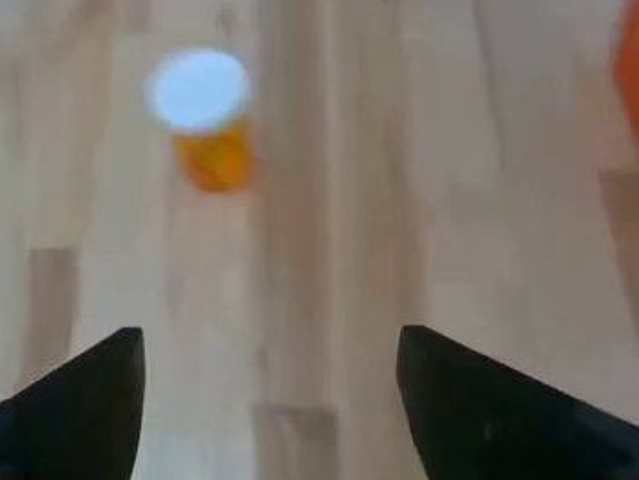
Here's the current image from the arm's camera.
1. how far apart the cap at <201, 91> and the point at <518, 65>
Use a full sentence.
Measured in 3D, the distance from the cap at <201, 91> to the point at <518, 65> is 182 millimetres.
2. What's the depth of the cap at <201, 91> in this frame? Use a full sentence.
Looking through the camera, the cap at <201, 91> is about 264 millimetres away.
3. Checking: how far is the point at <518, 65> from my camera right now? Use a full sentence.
The distance from the camera to the point at <518, 65> is 346 millimetres.
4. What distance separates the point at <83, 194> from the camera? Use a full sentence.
The distance between the lens and the point at <83, 194> is 318 millimetres.
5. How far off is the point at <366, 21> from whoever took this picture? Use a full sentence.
The z-distance from the camera to the point at <366, 21> is 362 millimetres.
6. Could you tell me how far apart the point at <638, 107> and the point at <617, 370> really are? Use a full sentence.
The point at <638, 107> and the point at <617, 370> sit about 131 millimetres from each other.
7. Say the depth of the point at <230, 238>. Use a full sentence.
From the lens, the point at <230, 238> is about 306 millimetres away.
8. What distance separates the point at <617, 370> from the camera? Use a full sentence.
Looking through the camera, the point at <617, 370> is about 279 millimetres away.
